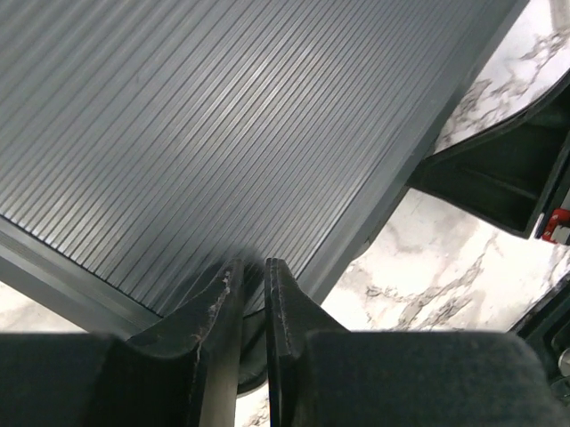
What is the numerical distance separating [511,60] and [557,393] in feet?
1.049

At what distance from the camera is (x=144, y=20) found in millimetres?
137

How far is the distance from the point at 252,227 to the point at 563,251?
35.8 centimetres

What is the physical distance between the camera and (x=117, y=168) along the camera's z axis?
0.139 m

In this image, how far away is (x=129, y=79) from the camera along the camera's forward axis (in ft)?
0.450

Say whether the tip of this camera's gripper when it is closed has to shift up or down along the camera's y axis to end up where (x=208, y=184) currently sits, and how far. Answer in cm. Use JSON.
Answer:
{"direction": "up", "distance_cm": 3.2}

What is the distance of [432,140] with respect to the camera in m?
0.193

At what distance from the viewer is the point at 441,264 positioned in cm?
32.3

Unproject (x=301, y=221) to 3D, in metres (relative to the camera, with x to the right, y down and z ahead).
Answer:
(0.007, 0.004, 0.165)

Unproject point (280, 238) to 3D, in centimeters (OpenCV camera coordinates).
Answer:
(-0.2, 1.1, 16.2)

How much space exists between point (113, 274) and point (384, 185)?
0.120m

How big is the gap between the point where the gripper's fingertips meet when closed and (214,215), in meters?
0.026

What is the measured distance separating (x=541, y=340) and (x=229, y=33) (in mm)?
392

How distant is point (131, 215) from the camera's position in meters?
0.142

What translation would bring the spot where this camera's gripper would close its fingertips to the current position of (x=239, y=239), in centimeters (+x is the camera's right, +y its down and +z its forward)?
(-0.8, -1.0, 0.8)

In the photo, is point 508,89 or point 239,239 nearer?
point 239,239

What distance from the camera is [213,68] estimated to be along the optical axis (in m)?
0.147

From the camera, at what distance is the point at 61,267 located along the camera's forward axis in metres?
0.135

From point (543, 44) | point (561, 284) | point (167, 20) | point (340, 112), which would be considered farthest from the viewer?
point (561, 284)

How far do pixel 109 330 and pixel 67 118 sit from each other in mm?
78

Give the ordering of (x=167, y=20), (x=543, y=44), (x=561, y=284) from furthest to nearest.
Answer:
(x=561, y=284) > (x=543, y=44) > (x=167, y=20)

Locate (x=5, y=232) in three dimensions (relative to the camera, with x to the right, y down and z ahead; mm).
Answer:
(-95, 7, 128)

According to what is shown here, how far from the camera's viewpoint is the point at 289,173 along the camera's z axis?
161mm

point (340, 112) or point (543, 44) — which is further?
point (543, 44)

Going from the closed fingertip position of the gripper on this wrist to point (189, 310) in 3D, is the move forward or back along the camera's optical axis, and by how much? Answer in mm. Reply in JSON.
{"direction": "back", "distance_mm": 57}

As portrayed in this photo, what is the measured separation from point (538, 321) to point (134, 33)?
1.337ft

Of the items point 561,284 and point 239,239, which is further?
point 561,284
